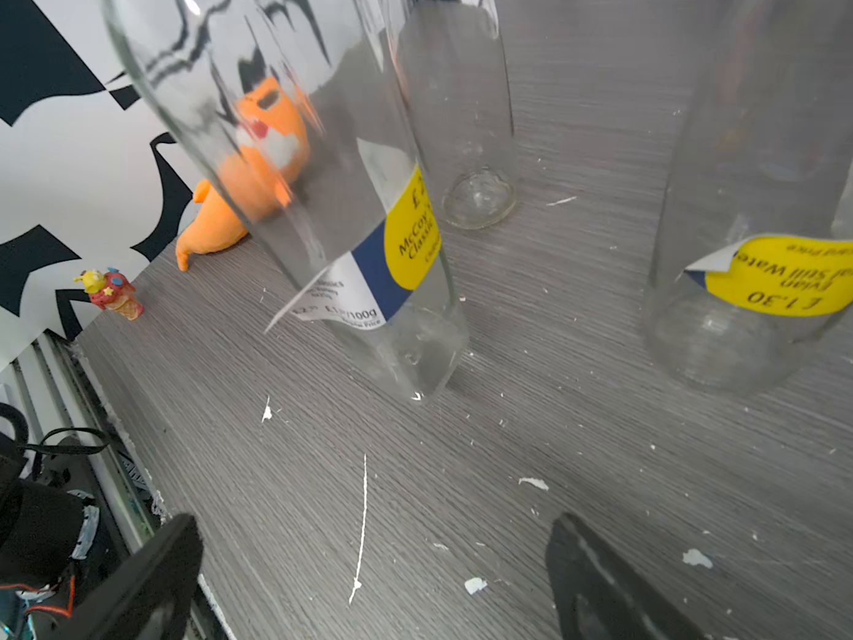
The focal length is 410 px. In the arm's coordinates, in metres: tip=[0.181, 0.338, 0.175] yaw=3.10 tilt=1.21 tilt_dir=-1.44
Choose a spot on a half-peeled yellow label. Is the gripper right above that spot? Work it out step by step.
Half-peeled yellow label: pixel (795, 276)
Going straight down, the gripper lands at: (507, 611)
Offset right in the picture ≈ 0.131 m
Offset up in the picture ≈ 0.076 m
Picture right, in the arm's axes = (cos(yaw), sin(yaw)) = (cos(3.10), sin(3.10)) = (-0.999, 0.042)
Picture up, in the arm's axes = (-sin(yaw), cos(yaw)) = (-0.042, -0.999)
Move = offset right · picture right + offset up · picture up = 0.131 · (-0.999, 0.042) + 0.076 · (-0.042, -0.999) = (-0.134, -0.070) m
New position = tip + move = (0.181, 0.338) + (-0.134, -0.070) = (0.047, 0.268) m
Length of the move = √((-0.134)² + (-0.070)²) = 0.151 m
Lined up (within 0.02 m)? 0.151 ≥ 0.02, so no
